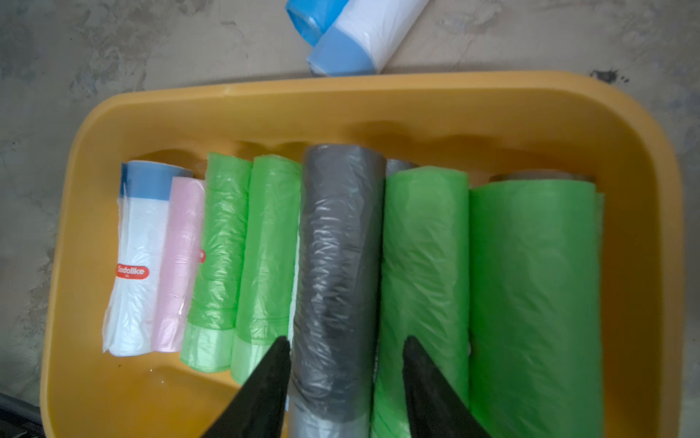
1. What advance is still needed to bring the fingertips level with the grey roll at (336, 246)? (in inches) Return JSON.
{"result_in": 1.4}
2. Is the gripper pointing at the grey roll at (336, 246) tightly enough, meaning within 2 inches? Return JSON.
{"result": true}
